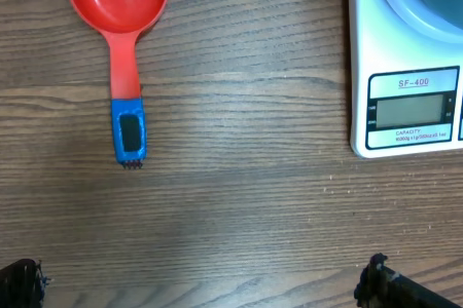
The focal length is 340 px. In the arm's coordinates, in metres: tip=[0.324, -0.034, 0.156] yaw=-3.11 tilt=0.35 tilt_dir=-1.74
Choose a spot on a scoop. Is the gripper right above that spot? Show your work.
Scoop: at (118, 1)
Spot straight below the gripper: (189, 180)
Offset right in the image ≈ -0.050 m
Offset up in the image ≈ 0.128 m
Image right, in the arm's axes = (cos(yaw), sin(yaw)) = (cos(-3.11), sin(-3.11)) = (-1.000, -0.032)
Image up, in the arm's axes = (-sin(yaw), cos(yaw)) = (0.032, -1.000)
Move = offset right × image right + offset up × image up = -0.050 × (-1.000, -0.032) + 0.128 × (0.032, -1.000) = (0.054, -0.126) m
Target = tip + move = (0.324, -0.034) + (0.054, -0.126) = (0.378, -0.160) m
Length of the move = √(0.054² + (-0.126)²) = 0.137 m
Lined up (within 0.02 m)? 0.137 ≥ 0.02, so no
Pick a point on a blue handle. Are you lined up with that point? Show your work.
Blue handle: at (128, 114)
Spot straight below the gripper: (189, 180)
Offset right in the image ≈ -0.042 m
Offset up in the image ≈ 0.049 m
Image right, in the arm's axes = (cos(yaw), sin(yaw)) = (cos(-3.11), sin(-3.11)) = (-1.000, -0.032)
Image up, in the arm's axes = (-sin(yaw), cos(yaw)) = (0.032, -1.000)
Move = offset right × image right + offset up × image up = -0.042 × (-1.000, -0.032) + 0.049 × (0.032, -1.000) = (0.044, -0.048) m
Target = tip + move = (0.324, -0.034) + (0.044, -0.048) = (0.368, -0.082) m
Length of the move = √(0.044² + (-0.048)²) = 0.065 m
Lined up (within 0.02 m)? 0.065 ≥ 0.02, so no
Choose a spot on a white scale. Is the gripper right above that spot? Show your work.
White scale: at (443, 79)
Spot straight below the gripper: (189, 180)
Offset right in the image ≈ 0.182 m
Offset up in the image ≈ 0.077 m
Image right, in the arm's axes = (cos(yaw), sin(yaw)) = (cos(-3.11), sin(-3.11)) = (-1.000, -0.032)
Image up, in the arm's axes = (-sin(yaw), cos(yaw)) = (0.032, -1.000)
Move = offset right × image right + offset up × image up = 0.182 × (-1.000, -0.032) + 0.077 × (0.032, -1.000) = (-0.180, -0.083) m
Target = tip + move = (0.324, -0.034) + (-0.180, -0.083) = (0.144, -0.117) m
Length of the move = √((-0.180)² + (-0.083)²) = 0.198 m
Lined up (within 0.02 m)? 0.198 ≥ 0.02, so no
